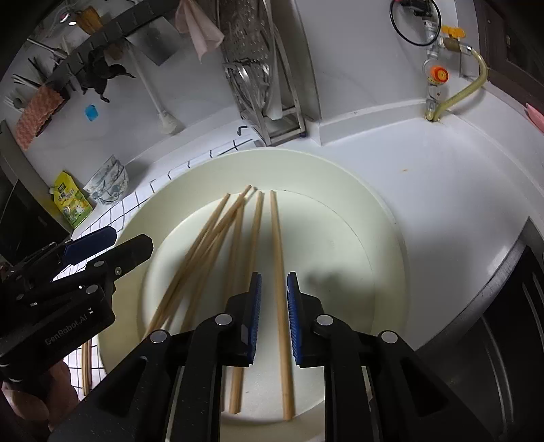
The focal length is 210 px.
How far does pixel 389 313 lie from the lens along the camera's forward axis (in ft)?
0.385

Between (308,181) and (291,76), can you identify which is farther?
(291,76)

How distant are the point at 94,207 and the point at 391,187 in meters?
0.770

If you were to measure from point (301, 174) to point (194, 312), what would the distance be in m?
0.183

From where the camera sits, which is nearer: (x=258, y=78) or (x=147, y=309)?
(x=147, y=309)

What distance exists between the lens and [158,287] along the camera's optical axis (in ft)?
0.716

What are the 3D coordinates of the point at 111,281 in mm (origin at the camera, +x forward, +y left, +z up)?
(92, 94, -29)

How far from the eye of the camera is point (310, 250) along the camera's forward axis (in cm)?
20.0

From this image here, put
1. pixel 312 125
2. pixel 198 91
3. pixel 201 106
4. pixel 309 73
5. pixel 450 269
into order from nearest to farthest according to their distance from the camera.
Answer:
1. pixel 450 269
2. pixel 309 73
3. pixel 312 125
4. pixel 198 91
5. pixel 201 106

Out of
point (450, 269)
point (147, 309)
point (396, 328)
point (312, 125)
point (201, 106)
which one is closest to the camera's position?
point (396, 328)

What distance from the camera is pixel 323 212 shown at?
221 millimetres

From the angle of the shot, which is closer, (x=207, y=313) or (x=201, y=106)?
(x=207, y=313)

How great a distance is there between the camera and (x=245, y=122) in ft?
1.554

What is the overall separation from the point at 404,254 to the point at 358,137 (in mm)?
291

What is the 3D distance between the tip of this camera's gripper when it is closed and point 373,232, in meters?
0.096

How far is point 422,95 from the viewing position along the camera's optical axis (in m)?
0.307

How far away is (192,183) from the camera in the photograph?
0.249 metres

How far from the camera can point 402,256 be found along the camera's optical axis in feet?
0.378

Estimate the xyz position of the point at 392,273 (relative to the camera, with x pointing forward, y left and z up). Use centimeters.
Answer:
(12.9, -8.4, -2.9)

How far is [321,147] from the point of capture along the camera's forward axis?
334 millimetres

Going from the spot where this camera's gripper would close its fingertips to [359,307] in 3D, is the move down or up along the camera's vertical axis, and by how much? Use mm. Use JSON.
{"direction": "down", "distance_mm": 26}

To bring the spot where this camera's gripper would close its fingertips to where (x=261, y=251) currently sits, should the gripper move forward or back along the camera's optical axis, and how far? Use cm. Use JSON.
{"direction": "forward", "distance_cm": 8.3}

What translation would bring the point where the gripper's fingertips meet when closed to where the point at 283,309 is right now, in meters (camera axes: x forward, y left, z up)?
(0.041, -0.008, -0.030)

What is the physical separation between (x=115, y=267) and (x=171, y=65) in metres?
0.502

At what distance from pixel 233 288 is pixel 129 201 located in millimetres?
351

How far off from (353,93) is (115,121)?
562mm

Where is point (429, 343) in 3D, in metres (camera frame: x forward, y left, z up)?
(0.134, -0.147, -0.105)
